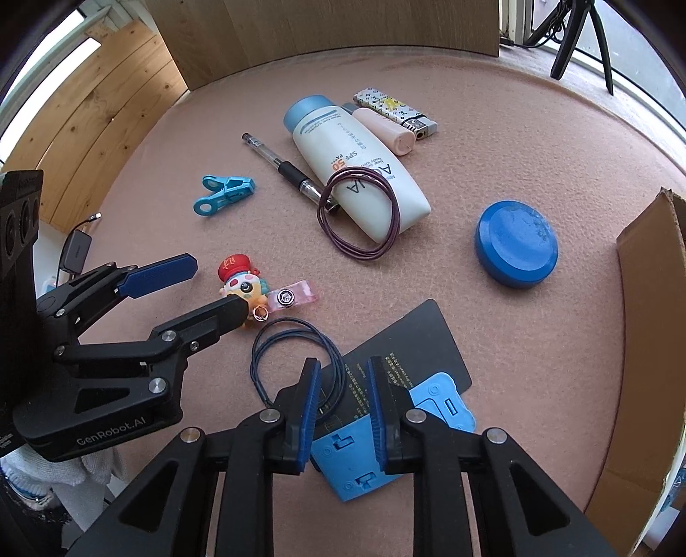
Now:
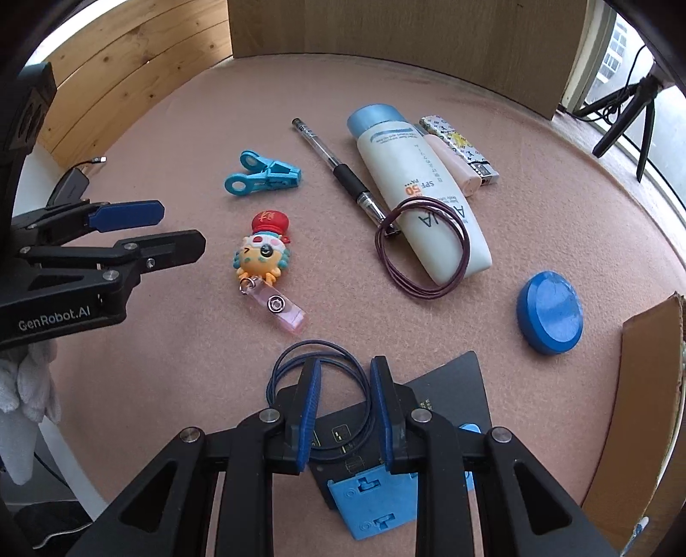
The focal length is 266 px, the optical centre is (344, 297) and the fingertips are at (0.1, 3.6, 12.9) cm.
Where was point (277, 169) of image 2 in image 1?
[232, 184]
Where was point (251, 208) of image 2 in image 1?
[220, 223]
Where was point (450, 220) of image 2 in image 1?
[374, 180]
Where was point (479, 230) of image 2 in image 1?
[413, 181]
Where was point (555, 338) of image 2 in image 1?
[522, 268]
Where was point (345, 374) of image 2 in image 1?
[313, 343]
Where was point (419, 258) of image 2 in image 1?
[358, 224]
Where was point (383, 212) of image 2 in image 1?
[320, 192]
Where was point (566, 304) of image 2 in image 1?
[530, 230]
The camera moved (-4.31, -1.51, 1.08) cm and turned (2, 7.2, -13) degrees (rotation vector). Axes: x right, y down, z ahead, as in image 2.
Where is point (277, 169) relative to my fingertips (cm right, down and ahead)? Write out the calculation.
Match in image 1: (232, 184)
Lens distortion: too large to triangulate
Depth by eye ≈ 16.6 cm
Right of the camera ≈ -4.7 cm
Down from the camera ≈ -9.0 cm
Offset = (right, down, depth) - fingertips = (-4.7, -9.0, 16.6) - (0.1, 3.6, 12.9) = (-4.8, -12.6, 3.7) cm
Between the fingers? no
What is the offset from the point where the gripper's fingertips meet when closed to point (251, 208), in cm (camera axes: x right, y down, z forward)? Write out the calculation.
Match in image 1: (220, 223)
Lens distortion: too large to triangulate
Depth by eye ≈ 17.1 cm
Right of the camera ≈ -6.6 cm
Down from the camera ≈ -6.3 cm
Offset = (right, down, depth) - fingertips = (-6.6, -6.3, 17.1) - (0.1, 3.6, 12.9) = (-6.7, -9.9, 4.2) cm
Between the fingers? no
